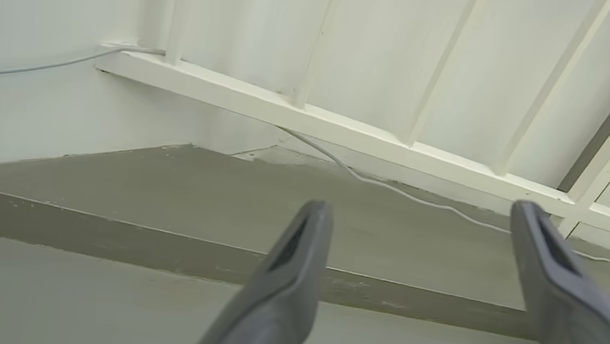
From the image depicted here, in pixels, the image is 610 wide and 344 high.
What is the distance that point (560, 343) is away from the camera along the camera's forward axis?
68 millimetres

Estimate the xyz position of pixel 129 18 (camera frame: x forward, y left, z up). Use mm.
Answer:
(687, 239, 212)

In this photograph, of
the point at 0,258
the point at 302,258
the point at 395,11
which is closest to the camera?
the point at 302,258

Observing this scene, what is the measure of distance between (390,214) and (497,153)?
1.141ft

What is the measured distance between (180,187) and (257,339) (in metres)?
0.74

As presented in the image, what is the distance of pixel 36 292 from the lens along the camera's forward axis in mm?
644

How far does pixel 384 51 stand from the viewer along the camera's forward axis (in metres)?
0.94

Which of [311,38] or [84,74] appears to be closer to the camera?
[84,74]

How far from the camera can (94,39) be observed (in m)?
0.68

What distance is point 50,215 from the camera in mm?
684

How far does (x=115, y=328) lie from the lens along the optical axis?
0.63 metres

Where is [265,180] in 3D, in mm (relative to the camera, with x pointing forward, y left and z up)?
(886, 71, -17)

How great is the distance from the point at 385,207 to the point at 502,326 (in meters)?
0.33

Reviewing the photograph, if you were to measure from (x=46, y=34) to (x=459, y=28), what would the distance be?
1.812ft

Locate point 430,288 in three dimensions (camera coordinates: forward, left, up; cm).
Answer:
(75.3, -21.6, -20.4)

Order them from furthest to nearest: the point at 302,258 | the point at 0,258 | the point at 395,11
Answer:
the point at 395,11, the point at 0,258, the point at 302,258

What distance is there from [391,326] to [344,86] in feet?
1.67

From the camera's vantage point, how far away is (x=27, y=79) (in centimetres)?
65.6

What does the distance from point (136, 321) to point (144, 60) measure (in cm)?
36.3

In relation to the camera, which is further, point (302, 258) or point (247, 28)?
point (247, 28)

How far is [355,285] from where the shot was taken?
2.436ft

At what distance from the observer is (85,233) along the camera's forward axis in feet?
2.29

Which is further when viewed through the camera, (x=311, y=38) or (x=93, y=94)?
(x=311, y=38)
